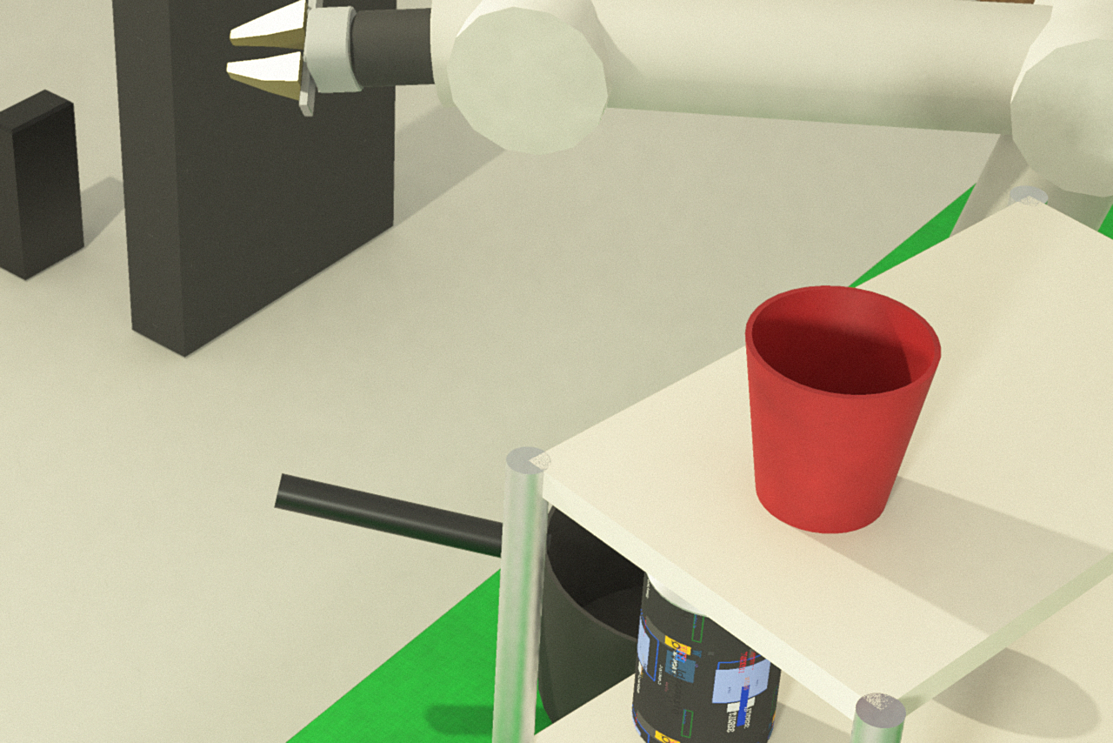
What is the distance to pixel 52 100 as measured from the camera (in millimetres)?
2967

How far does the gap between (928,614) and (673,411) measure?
176 millimetres

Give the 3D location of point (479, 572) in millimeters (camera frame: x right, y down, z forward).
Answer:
(-82, 214, 2634)

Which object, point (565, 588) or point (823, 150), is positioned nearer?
point (565, 588)

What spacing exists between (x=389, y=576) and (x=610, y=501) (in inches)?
59.47

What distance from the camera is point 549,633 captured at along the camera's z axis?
5.043 ft

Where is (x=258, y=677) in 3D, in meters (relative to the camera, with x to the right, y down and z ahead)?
(-0.300, 0.308, 2.486)

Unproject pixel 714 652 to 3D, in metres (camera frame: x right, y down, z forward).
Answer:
(0.077, 0.138, 1.208)

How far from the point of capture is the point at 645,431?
1176 millimetres

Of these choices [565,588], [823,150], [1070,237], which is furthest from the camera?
[823,150]

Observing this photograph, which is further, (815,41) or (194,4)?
(194,4)

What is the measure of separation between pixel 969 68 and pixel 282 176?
5.121ft

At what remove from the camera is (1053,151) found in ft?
4.815

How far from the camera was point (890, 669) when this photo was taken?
3.445 feet

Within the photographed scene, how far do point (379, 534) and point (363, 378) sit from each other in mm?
286

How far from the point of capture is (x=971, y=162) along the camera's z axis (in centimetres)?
338.1

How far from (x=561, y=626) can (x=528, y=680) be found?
0.290m

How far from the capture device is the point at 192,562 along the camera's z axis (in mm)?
2623

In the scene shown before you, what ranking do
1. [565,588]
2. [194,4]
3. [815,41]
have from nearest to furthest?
[815,41], [565,588], [194,4]

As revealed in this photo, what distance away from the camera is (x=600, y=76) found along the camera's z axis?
5.066 feet

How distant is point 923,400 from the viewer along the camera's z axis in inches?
42.87

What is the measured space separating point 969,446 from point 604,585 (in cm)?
51.9

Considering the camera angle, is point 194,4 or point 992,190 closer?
point 992,190
